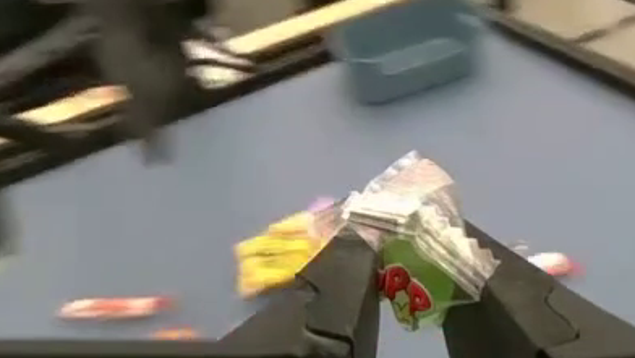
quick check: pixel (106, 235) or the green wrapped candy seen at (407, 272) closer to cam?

the green wrapped candy seen at (407, 272)

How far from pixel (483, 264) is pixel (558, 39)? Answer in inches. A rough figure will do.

20 inches

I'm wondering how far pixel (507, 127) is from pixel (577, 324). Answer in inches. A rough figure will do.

16 inches

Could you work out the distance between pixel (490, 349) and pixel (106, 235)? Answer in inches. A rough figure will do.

17 inches

